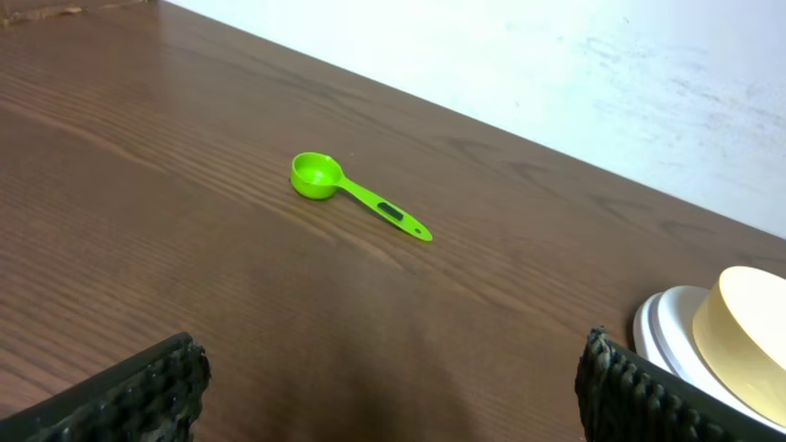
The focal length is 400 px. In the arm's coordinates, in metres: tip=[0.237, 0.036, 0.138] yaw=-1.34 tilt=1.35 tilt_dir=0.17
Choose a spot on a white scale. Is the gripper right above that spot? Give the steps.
White scale: pixel (665, 341)
Spot straight below the gripper: below the picture
Gap right in the picture ≈ 0.238 m
Gap up in the picture ≈ 0.121 m
Picture right, in the arm's axes = (cos(yaw), sin(yaw)) = (cos(-1.34), sin(-1.34)) = (0.229, -0.973)
Picture up, in the arm's axes = (-sin(yaw), cos(yaw)) = (0.973, 0.229)
Move = gap right * picture right + gap up * picture up = 0.238 * (0.229, -0.973) + 0.121 * (0.973, 0.229) = (0.172, -0.204) m
Goal = tip + move = (0.237, 0.036) + (0.172, -0.204) = (0.409, -0.168) m
Distance to move = sqrt(0.172^2 + (-0.204)^2) = 0.267 m
Lined up (within 0.02 m)? 0.267 >= 0.02, so no
